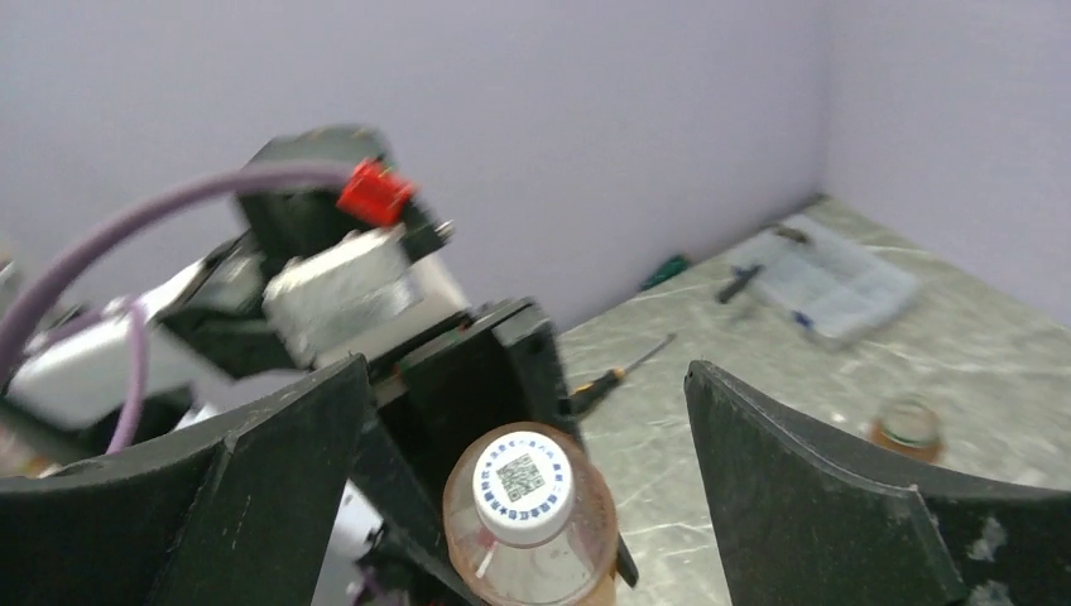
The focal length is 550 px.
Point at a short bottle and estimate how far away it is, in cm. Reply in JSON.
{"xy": [529, 516], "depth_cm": 17.1}
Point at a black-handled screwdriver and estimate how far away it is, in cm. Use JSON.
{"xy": [589, 394], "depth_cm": 72.0}
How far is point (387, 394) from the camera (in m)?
0.211
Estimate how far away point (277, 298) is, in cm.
15.7
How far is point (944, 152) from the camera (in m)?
0.659
